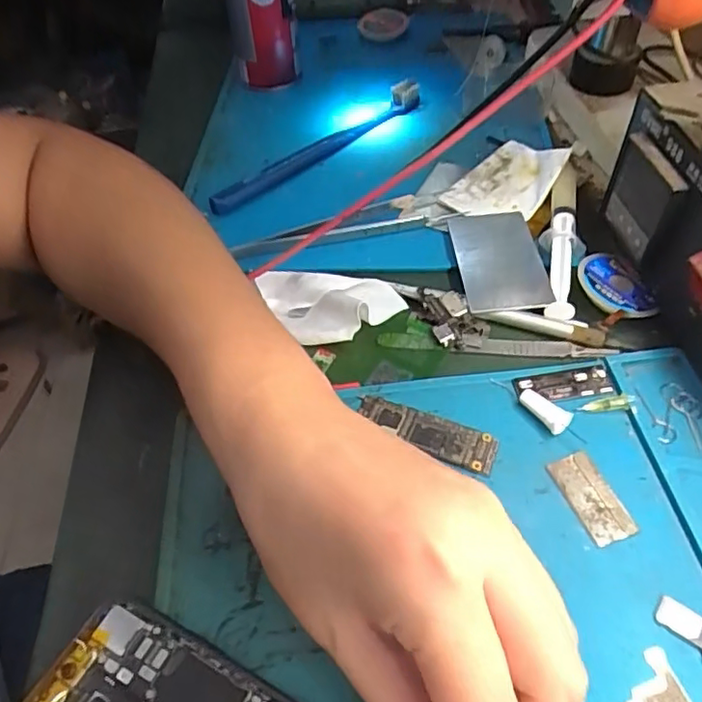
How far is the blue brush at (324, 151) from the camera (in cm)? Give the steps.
Edges: (210, 208), (419, 88)
Actual size across the line of sight ≈ 16.8 cm
Apparent size = √((419 − 210)² + (208 − 88)²) = 241 px
Focal length ≈ 590 px
Depth = focal length × actual size ÷ apparent size = 590 × 16.8 ÷ 241 = 41.1 cm
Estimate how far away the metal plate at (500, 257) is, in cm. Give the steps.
Edges: (488, 214), (514, 310)
Actual size across the line of sight ≈ 5.5 cm
Apparent size = √((514 − 488)² + (310 − 214)²) = 99 px
Depth = focal length × actual size ÷ apparent size = 590 × 5.5 ÷ 99 = 32.8 cm
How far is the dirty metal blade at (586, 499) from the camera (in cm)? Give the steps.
Edges: (564, 457), (619, 541)
Actual size across the line of sight ≈ 4.1 cm
Apparent size = √((619 − 564)² + (541 − 457)²) = 100 px
Depth = focal length × actual size ÷ apparent size = 590 × 4.1 ÷ 100 = 24.2 cm
